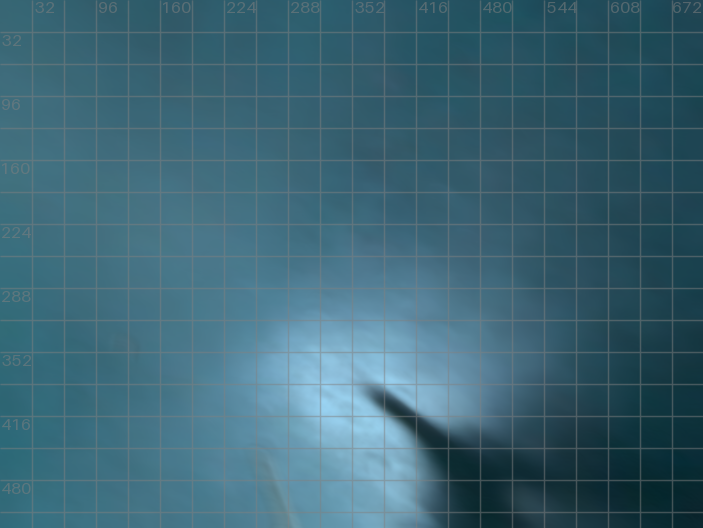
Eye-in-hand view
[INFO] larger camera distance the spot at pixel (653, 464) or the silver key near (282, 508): The silver key near (282, 508).
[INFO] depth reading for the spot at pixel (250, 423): 13.8 centimetres.
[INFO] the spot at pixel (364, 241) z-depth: 12.2 centimetres.
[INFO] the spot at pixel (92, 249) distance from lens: 16.6 centimetres.
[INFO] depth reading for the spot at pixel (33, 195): 18.0 centimetres.
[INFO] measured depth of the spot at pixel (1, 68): 18.6 centimetres.
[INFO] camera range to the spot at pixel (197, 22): 14.4 centimetres.
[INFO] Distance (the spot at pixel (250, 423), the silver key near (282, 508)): 2.3 centimetres.
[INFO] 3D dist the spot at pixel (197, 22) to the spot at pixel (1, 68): 9.4 centimetres.
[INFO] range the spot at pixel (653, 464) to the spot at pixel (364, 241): 7.1 centimetres.
